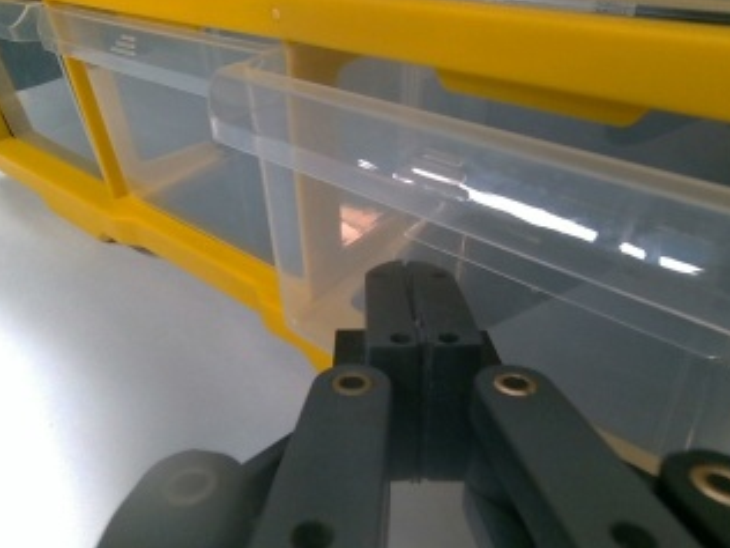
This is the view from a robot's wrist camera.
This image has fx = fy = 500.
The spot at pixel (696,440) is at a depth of 8.4 cm.
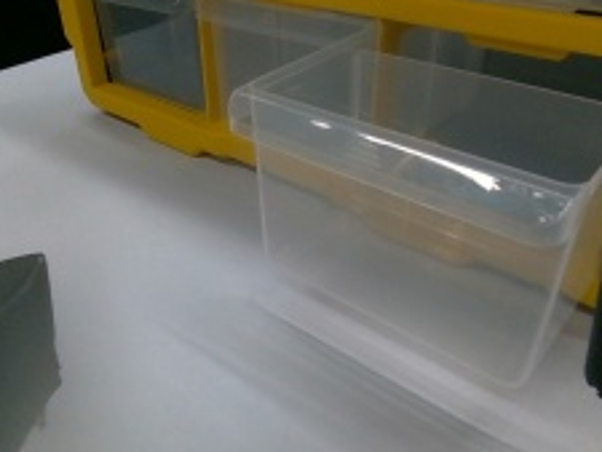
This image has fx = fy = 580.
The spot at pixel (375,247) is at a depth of 20.4 cm.
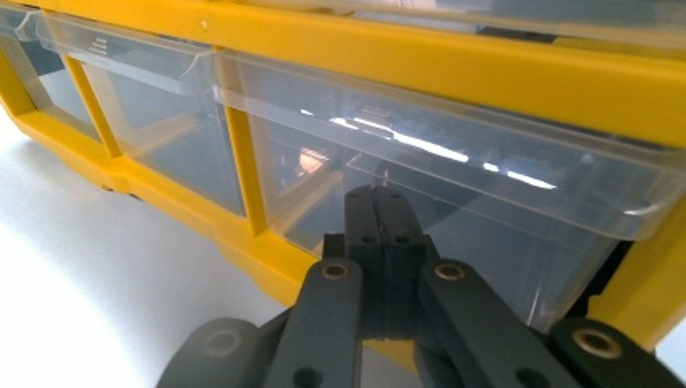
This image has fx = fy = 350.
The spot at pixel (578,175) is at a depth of 6.7 cm.
